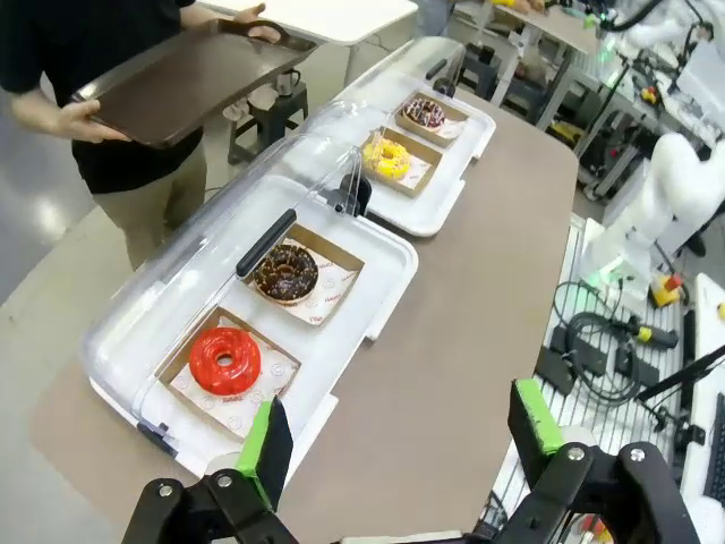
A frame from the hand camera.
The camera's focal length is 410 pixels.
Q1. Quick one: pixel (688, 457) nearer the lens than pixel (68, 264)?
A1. yep

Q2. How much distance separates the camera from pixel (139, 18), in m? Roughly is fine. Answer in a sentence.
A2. Pixel (139, 18) is at a depth of 0.57 meters.

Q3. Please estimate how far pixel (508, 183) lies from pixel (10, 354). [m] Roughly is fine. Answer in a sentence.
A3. In the real scene, pixel (508, 183) and pixel (10, 354) are separated by 1.76 meters, point to point.

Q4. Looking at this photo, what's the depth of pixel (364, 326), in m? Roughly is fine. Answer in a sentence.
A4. The camera is separated from pixel (364, 326) by 0.57 meters.

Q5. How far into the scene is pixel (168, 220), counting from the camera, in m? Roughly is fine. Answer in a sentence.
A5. In camera coordinates, pixel (168, 220) has a depth of 1.05 meters.

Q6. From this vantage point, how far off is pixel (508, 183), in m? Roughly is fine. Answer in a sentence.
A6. The camera's distance to pixel (508, 183) comes out to 0.82 meters.

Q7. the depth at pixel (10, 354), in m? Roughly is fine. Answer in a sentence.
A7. The z-distance from the camera to pixel (10, 354) is 1.14 meters.

